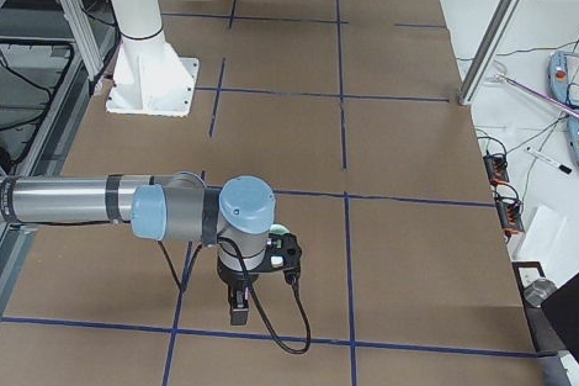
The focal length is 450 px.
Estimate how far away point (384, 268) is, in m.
1.12
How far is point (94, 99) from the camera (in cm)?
144.9
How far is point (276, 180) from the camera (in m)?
1.27
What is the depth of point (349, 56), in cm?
158.8
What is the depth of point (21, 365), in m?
0.98
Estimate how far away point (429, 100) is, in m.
1.46
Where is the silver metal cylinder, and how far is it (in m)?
(538, 290), 1.099 m
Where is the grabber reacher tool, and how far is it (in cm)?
(531, 90), 164.2 cm
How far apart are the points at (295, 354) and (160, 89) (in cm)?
89.8
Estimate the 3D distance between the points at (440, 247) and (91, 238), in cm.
88.6
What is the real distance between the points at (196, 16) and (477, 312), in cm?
137.9
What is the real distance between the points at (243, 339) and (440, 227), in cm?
58.8
